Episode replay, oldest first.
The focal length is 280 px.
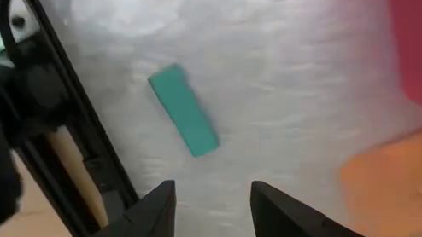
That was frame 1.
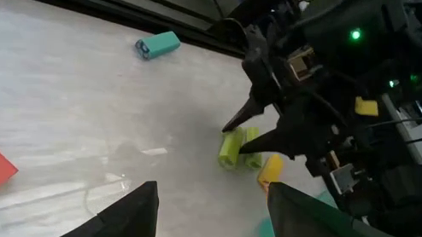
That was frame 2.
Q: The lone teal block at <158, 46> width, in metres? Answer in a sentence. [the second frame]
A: The physical width of the lone teal block at <158, 46> comes out to 0.026 m.
